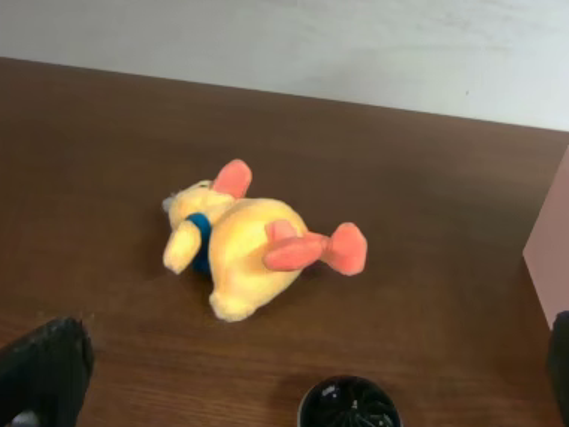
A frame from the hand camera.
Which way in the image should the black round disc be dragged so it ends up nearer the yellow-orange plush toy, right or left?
left
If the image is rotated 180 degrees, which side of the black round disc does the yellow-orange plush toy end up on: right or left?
right
